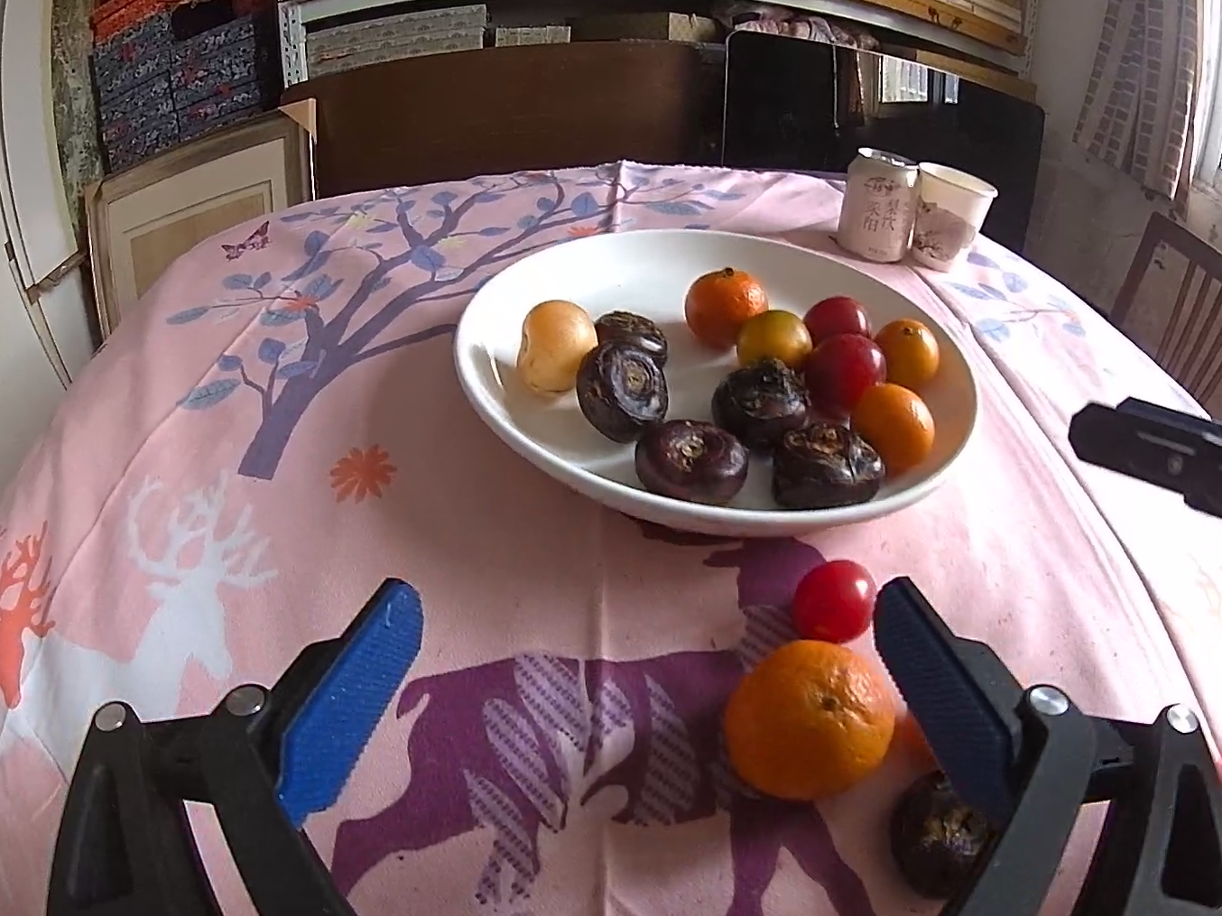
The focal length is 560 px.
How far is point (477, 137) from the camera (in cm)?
99.1
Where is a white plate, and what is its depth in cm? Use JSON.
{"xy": [645, 274], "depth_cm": 34.4}
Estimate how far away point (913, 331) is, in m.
0.249
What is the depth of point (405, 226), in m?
0.440
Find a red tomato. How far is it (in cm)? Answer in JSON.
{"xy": [831, 608], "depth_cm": 16.2}
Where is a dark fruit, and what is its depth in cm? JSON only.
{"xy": [696, 461], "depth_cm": 19.4}
